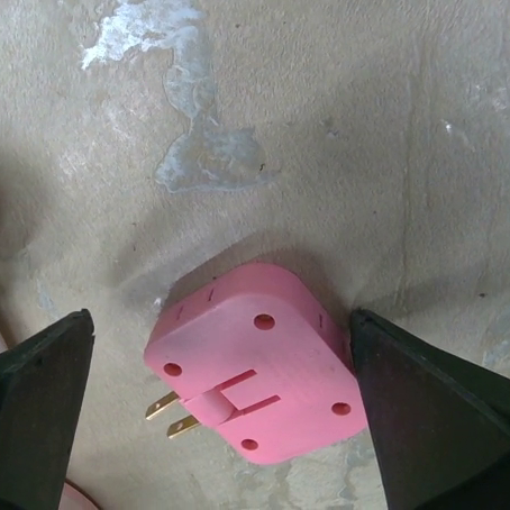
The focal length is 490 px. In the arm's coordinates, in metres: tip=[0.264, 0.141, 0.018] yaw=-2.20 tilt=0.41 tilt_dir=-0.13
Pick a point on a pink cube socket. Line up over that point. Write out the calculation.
Pink cube socket: at (247, 347)
Spot straight below the gripper: (221, 333)
Error right in the image ≈ 0.010 m
Error up in the image ≈ 0.003 m
Image right, in the arm's axes = (cos(yaw), sin(yaw)) = (cos(-2.20), sin(-2.20)) = (-0.589, -0.808)
Image up, in the arm's axes = (-sin(yaw), cos(yaw)) = (0.808, -0.589)
Move = error right × image right + error up × image up = 0.010 × (-0.589, -0.808) + 0.003 × (0.808, -0.589) = (-0.003, -0.010) m
Target = tip + move = (0.264, 0.141) + (-0.003, -0.010) = (0.261, 0.131) m
Length of the move = √((-0.003)² + (-0.010)²) = 0.010 m
Lined up already (within 0.02 m)? 0.010 < 0.02, so yes
